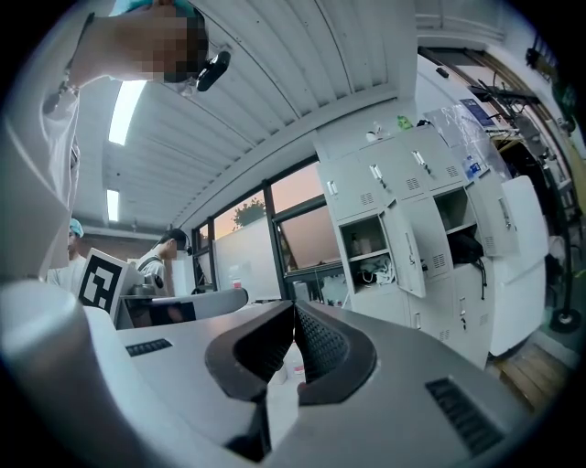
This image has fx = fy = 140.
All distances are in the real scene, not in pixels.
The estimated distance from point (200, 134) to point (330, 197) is 1.785 m.
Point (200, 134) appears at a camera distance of 1.319 m.
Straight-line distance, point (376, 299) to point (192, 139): 2.437 m.
